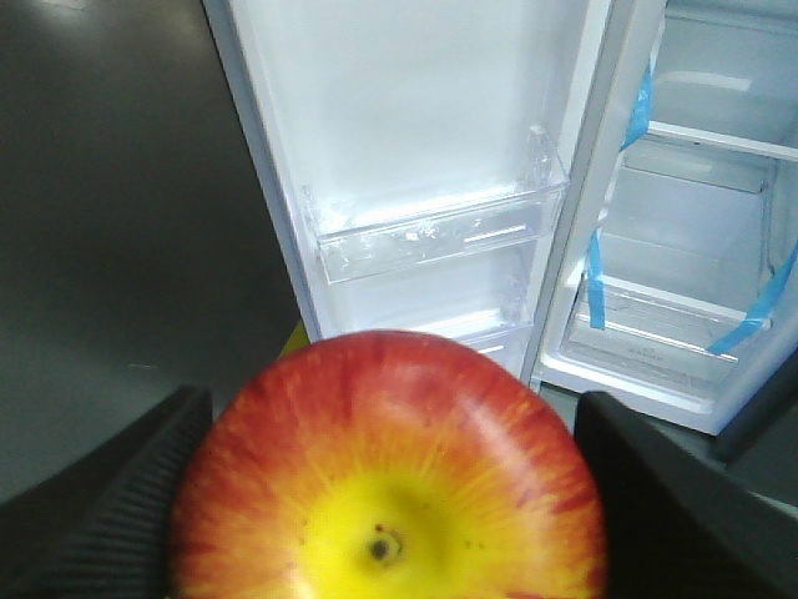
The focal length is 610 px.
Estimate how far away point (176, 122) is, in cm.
193.9
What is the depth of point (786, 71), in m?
1.065
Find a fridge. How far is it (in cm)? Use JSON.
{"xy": [544, 184], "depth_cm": 67.9}
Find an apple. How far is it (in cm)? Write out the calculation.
Location: (383, 464)
Edge pixels: (190, 464), (585, 464)
Size in pixels = 585 - 190 = 395 px
Real size: about 6.1 cm
Depth = focal length * real size / size in pixels = 610 * 6.1 / 395 = 9.4 cm
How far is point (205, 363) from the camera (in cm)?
140.4
